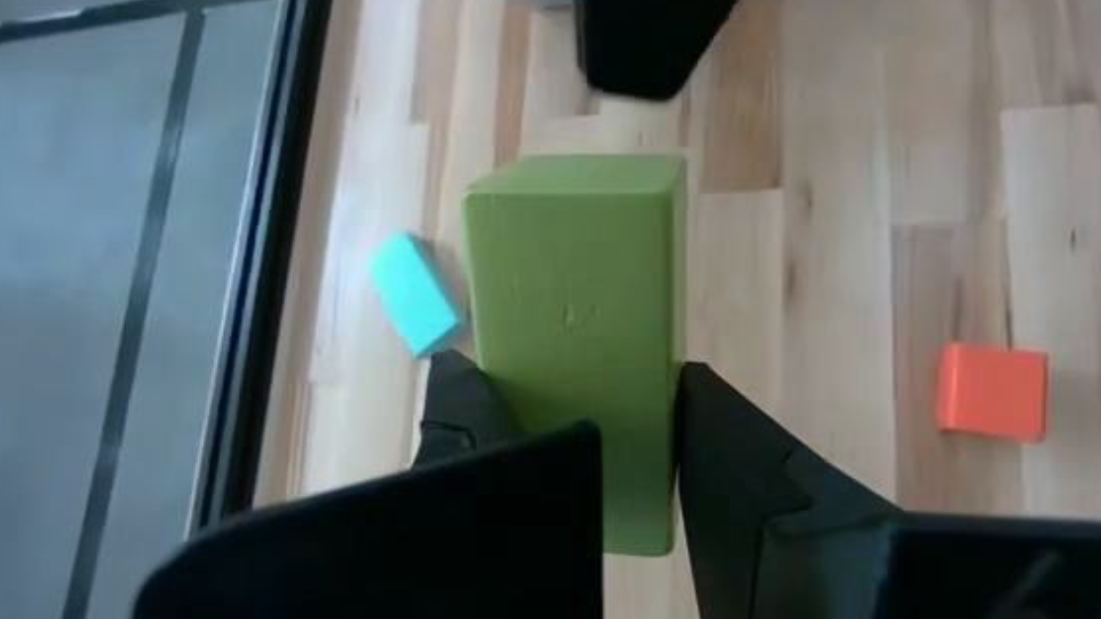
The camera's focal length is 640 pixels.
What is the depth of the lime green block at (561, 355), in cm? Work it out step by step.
True size ≈ 2.8 cm
Edges: (479, 355), (680, 355)
Apparent size = 680 - 479 = 201 px
Distance = focal length * true size / apparent size = 640 * 2.8 / 201 = 8.9 cm
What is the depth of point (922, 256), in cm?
25.8
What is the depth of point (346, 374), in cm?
33.5
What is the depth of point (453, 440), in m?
0.070
